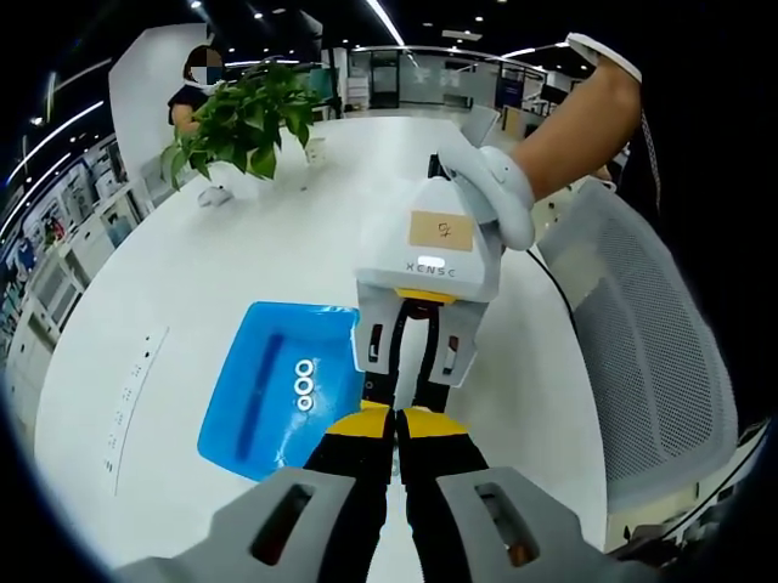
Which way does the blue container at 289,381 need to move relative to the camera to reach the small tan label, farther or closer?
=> Closer
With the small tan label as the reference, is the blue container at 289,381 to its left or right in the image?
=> Left
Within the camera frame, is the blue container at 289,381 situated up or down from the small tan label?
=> Down
